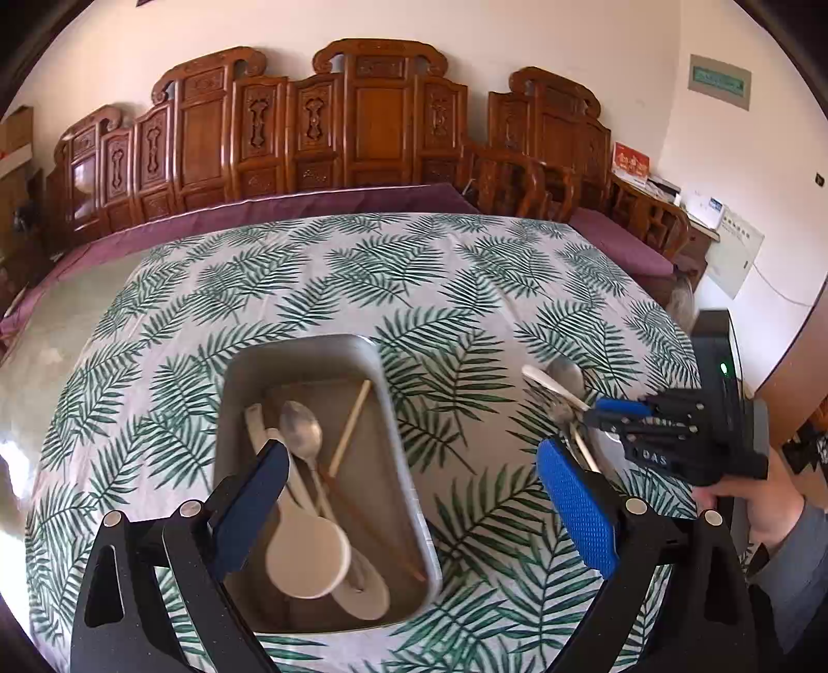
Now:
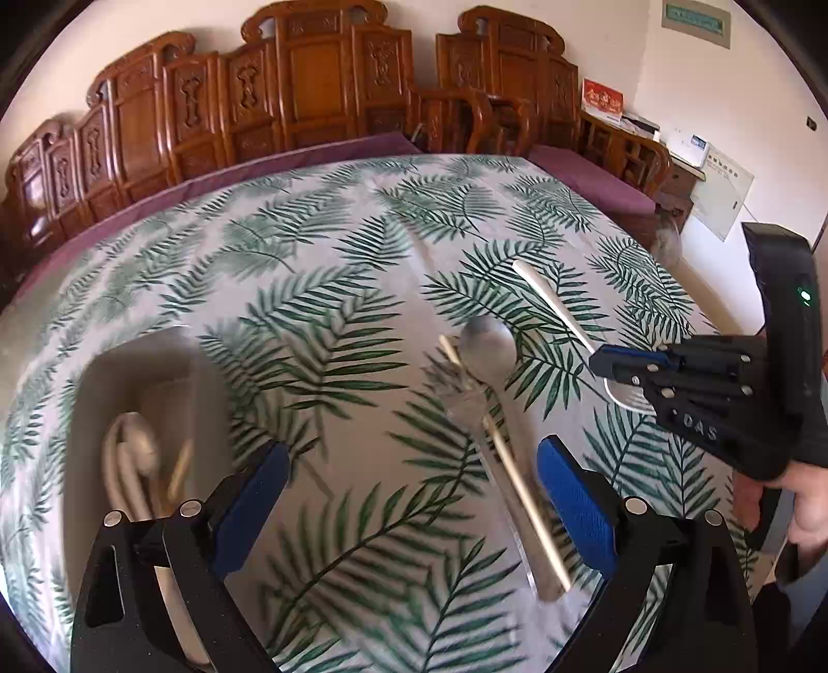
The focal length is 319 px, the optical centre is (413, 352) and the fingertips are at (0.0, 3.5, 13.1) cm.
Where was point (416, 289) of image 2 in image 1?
[510, 333]
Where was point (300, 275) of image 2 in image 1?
[417, 310]
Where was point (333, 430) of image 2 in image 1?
[469, 428]
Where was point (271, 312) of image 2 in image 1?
[401, 337]
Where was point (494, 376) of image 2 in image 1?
[570, 398]
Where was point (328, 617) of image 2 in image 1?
[475, 564]
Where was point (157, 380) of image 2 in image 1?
[295, 379]
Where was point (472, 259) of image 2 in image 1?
[544, 314]
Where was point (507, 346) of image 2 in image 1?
[578, 379]
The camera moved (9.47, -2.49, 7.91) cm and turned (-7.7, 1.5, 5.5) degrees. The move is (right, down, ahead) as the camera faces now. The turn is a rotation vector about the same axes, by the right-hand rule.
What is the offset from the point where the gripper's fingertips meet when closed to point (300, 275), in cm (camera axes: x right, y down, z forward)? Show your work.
In image 1: (417, 310)
Lens distortion: too large to triangulate
Depth ≈ 28.1 cm
Right of the camera ≈ -10.7 cm
Down from the camera ≈ -7.3 cm
Offset = (right, down, depth) − fingertips = (-10.7, -7.3, 28.1) − (0.0, 3.5, 13.1) = (-10.7, -10.8, 15.0) cm
Is that point where the fingertips would close? no
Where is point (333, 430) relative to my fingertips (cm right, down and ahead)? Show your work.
In image 1: (469, 428)
Lens distortion: small
Without the rotation = (469, 428) rotated by (7.7, -1.5, -5.5) degrees = (464, 379)
Shift in x = 464 − 333 = 131 px
Pixels from centre = 464 − 413 = 51 px
Depth = (focal length × move right − pixels from centre × move ahead) / shift = (319 × 9.47 − 51 × 7.91) / 131 = (3020.93 − 403.41) / 131 = 2617.52 / 131 = 20.0 cm
Right of the camera ≈ -5.2 cm
Down from the camera ≈ 5.1 cm
Offset = (right, down, depth) − fingertips = (-5.2, 5.1, 20.0) − (0.0, 3.5, 13.1) = (-5.2, 1.6, 6.9) cm
Is that point where the fingertips would close? no
